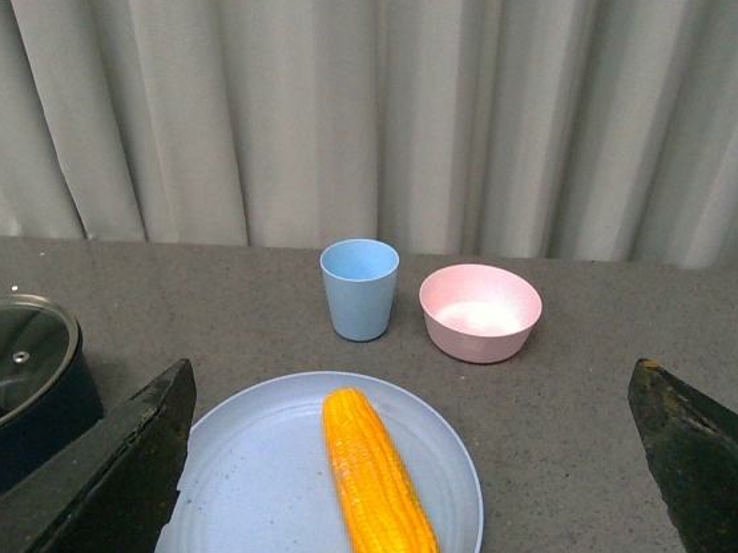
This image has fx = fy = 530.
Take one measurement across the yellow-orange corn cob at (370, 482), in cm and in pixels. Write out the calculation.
Physical size ≈ 4.8 cm
Opposite edges: (338, 492), (407, 472)
Size in pixels = sqrt((407 - 338)^2 + (492 - 472)^2) = 72 px
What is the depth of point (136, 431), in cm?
7.8
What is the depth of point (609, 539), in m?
0.360
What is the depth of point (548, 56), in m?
0.574
